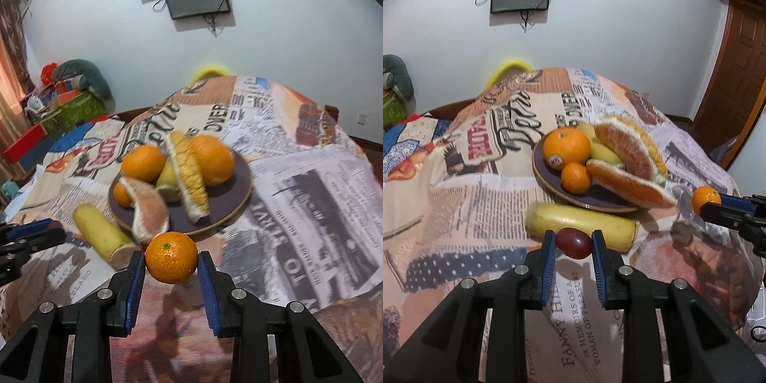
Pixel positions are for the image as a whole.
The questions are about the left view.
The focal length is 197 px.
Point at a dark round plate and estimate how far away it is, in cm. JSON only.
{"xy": [238, 187], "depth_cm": 22.5}
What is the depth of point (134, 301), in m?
0.080
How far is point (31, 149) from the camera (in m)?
0.888
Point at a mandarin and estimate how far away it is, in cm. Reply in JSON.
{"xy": [172, 256], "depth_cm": 11.0}
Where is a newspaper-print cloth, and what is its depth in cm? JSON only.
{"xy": [318, 206], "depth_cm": 18.8}
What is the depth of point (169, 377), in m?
0.107
